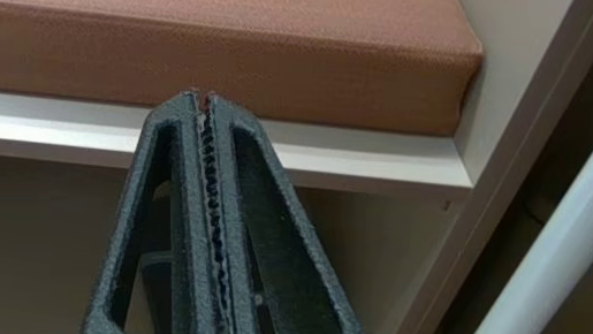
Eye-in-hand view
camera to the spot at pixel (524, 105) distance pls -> 57.8 centimeters
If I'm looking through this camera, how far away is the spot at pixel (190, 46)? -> 57.2 centimeters
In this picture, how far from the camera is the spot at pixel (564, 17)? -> 53.4 centimeters
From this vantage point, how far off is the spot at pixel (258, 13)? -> 58.1 centimeters
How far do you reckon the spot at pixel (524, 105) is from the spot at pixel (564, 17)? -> 7.1 centimeters
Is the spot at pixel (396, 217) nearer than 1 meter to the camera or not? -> Yes
